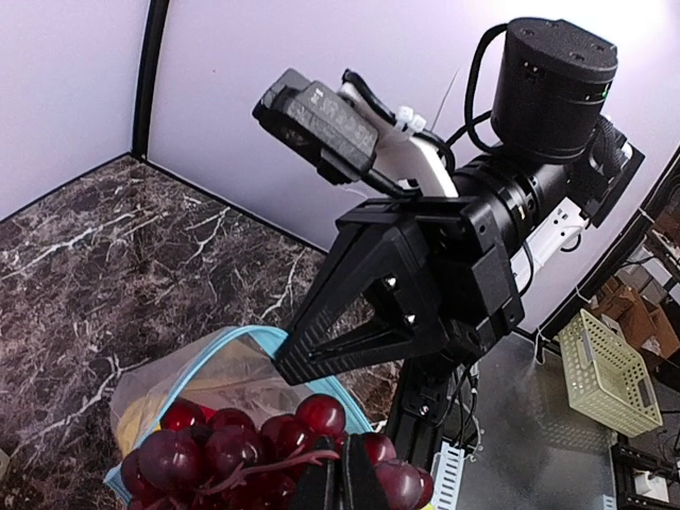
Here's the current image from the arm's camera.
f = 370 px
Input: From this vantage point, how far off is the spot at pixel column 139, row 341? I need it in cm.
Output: Close to 42.1 centimetres.
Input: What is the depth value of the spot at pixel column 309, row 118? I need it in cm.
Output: I'd estimate 13.4 centimetres.
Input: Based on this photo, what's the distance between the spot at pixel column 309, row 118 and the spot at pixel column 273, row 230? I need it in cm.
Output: About 56.3 centimetres apart.
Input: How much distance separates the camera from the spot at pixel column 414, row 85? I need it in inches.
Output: 21.2 inches from the camera.
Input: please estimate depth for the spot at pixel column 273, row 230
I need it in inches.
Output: Maybe 27.1 inches.
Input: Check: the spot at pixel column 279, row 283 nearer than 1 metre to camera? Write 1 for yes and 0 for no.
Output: 1
